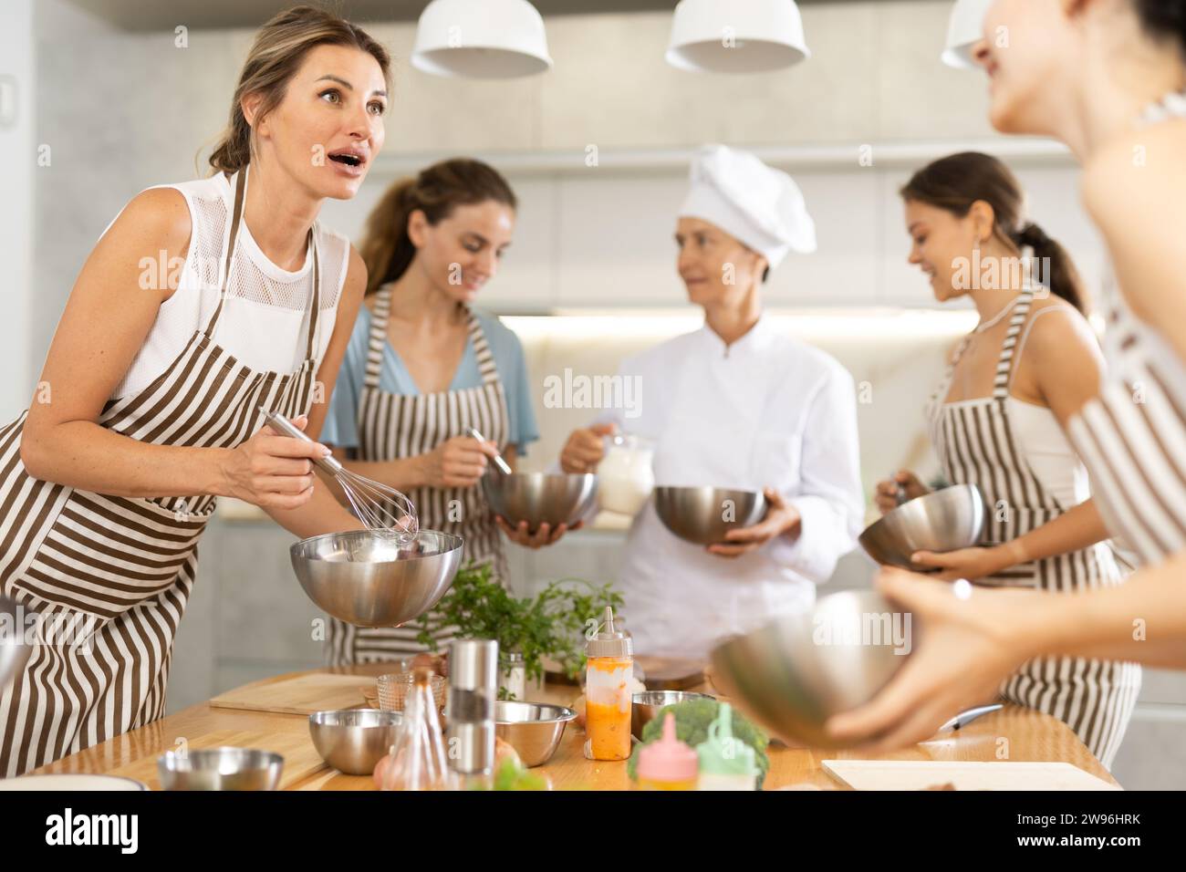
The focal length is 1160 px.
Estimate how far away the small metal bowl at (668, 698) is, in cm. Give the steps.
Opposite edges: (634, 740), (711, 695)
Physical size ≈ 11.5 cm
Apparent size = √((711 − 634)² + (740 − 695)²) = 89 px
Distance = focal length × physical size / apparent size = 1160 × 11.5 / 89 = 149.9 cm
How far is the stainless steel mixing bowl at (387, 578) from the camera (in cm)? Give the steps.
Opposite edges: (290, 558), (462, 561)
Physical size ≈ 19.6 cm
Apparent size = √((462 − 290)² + (561 − 558)²) = 172 px
Distance = focal length × physical size / apparent size = 1160 × 19.6 / 172 = 132.2 cm
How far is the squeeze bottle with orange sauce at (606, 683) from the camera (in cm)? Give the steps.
Opposite edges: (610, 606), (603, 761)
Physical size ≈ 19.0 cm
Apparent size = √((610 − 603)² + (761 − 606)²) = 155 px
Distance = focal length × physical size / apparent size = 1160 × 19.0 / 155 = 142.2 cm
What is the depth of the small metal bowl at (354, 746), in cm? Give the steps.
Opposite edges: (308, 723), (400, 723)
Physical size ≈ 10.4 cm
Apparent size = 400 − 308 = 92 px
Distance = focal length × physical size / apparent size = 1160 × 10.4 / 92 = 131.1 cm
